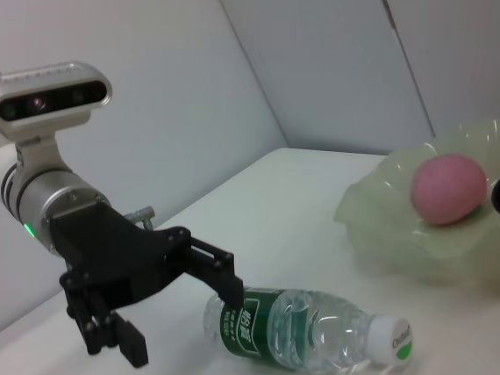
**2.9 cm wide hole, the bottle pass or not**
no

